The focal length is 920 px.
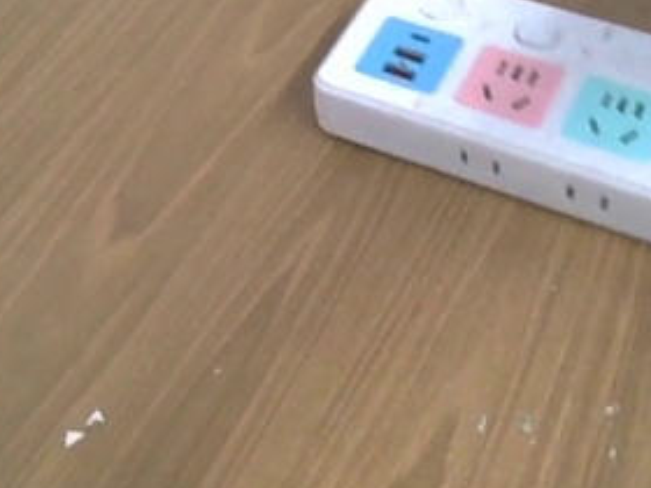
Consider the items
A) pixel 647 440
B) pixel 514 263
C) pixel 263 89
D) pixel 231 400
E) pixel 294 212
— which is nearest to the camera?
pixel 647 440

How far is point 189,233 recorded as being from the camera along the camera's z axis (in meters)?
0.357

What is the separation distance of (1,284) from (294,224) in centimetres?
11.3

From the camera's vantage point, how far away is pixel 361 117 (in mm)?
359

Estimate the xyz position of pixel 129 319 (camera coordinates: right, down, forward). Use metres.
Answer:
(-0.071, 0.028, 0.337)

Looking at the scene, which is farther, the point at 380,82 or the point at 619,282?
the point at 380,82

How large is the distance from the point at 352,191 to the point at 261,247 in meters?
0.043

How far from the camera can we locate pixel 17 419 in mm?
318

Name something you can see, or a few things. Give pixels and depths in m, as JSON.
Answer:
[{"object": "socket", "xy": [607, 124], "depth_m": 0.331}]

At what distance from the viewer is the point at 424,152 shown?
35.6 cm

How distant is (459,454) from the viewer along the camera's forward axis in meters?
0.295

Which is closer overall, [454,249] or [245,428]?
[245,428]

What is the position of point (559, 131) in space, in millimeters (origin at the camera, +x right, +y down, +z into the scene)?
(86, -42, 333)

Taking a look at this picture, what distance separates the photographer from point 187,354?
0.326 metres

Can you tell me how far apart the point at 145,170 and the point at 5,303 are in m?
0.076

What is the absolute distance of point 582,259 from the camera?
334 mm

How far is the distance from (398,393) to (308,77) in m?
0.156

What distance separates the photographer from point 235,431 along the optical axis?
0.308 m
